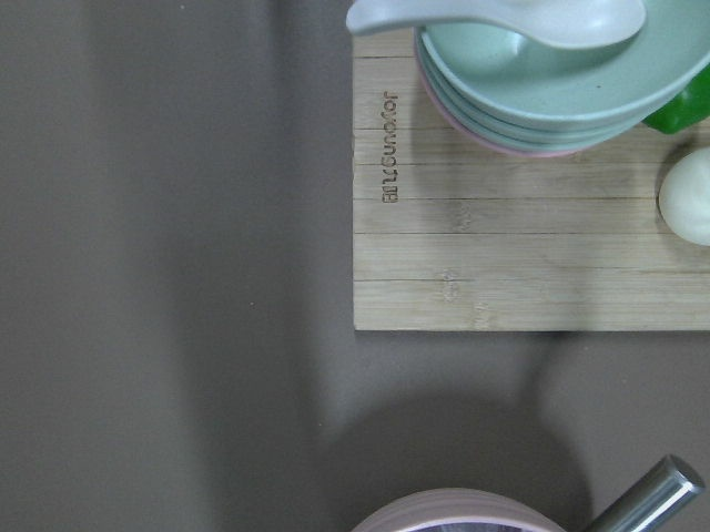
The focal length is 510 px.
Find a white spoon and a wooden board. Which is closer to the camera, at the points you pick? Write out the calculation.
White spoon: at (572, 24), depth ≈ 25.6 cm
Wooden board: at (486, 241), depth ≈ 33.3 cm
Comparison: 25.6 < 33.3
Answer: white spoon
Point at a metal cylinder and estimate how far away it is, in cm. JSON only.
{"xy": [671, 484], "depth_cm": 22.2}
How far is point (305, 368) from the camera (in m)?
0.355
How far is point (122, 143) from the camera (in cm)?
35.0
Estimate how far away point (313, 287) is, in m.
0.351
